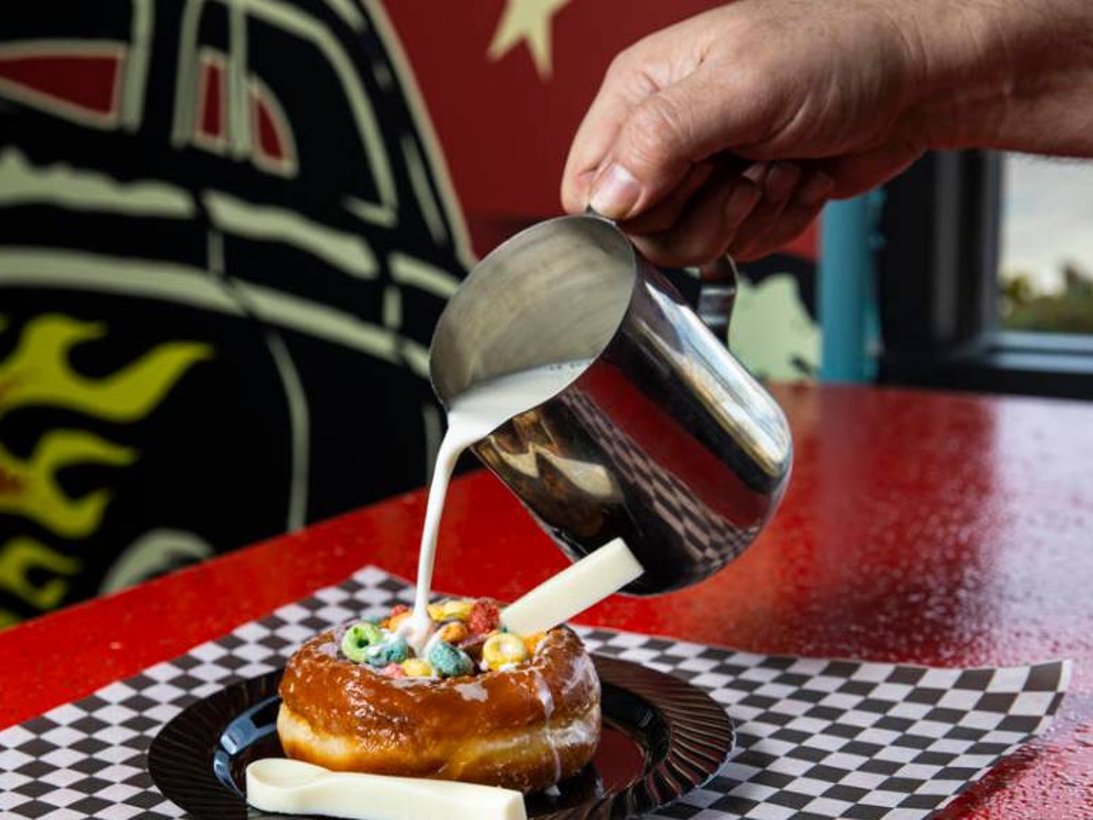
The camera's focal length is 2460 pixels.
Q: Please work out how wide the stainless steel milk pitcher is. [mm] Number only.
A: 82
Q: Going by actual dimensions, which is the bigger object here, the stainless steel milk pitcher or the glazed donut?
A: stainless steel milk pitcher
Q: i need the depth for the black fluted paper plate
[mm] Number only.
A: 781
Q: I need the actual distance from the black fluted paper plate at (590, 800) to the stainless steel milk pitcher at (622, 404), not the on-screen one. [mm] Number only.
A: 126
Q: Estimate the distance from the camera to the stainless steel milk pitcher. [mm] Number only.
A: 777
